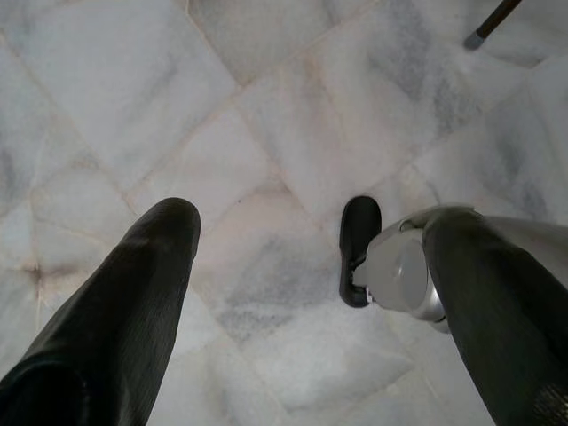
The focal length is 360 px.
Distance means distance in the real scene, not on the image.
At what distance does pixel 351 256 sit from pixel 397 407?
29.0 centimetres

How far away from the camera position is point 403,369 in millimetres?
627

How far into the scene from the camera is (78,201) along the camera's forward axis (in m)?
0.64

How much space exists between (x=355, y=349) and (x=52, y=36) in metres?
0.77

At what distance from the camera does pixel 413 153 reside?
0.61 metres

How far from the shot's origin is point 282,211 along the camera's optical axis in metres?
0.62

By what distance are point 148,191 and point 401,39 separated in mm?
512

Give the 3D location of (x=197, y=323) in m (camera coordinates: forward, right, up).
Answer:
(0.639, -0.152, -0.195)

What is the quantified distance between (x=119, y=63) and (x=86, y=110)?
101 mm

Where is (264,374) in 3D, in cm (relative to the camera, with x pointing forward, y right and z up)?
(63.8, -3.3, -28.6)

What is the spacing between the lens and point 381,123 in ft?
2.02

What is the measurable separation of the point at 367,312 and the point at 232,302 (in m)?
0.24

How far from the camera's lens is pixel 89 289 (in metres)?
0.06

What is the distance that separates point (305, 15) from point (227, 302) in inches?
20.34

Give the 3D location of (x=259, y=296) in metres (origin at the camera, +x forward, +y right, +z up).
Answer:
(0.632, -0.041, -0.146)

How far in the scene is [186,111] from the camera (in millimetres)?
624

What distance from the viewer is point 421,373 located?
0.62 m

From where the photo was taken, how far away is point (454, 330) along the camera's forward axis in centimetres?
9.3
